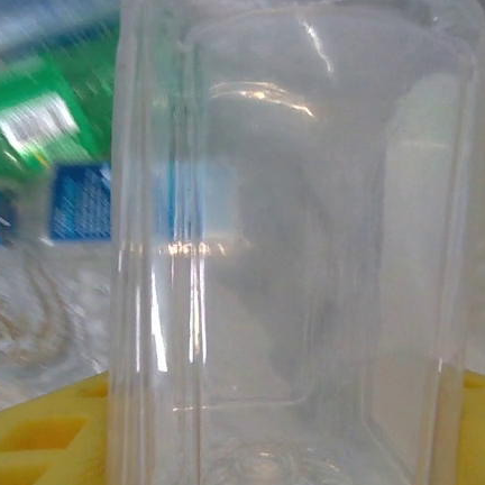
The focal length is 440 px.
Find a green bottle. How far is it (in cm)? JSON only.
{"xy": [28, 117], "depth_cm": 21.0}
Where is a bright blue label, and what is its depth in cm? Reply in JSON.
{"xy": [81, 217], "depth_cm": 20.4}
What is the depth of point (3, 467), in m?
0.056
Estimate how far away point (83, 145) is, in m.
0.226
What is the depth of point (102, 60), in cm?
22.3
